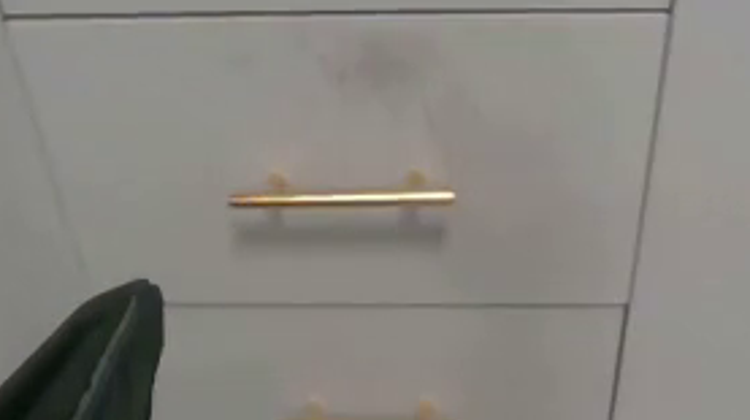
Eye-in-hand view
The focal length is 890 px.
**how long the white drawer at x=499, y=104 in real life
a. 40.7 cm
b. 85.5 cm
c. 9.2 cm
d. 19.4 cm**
a

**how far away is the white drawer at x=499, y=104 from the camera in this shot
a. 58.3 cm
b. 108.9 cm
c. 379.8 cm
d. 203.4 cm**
a

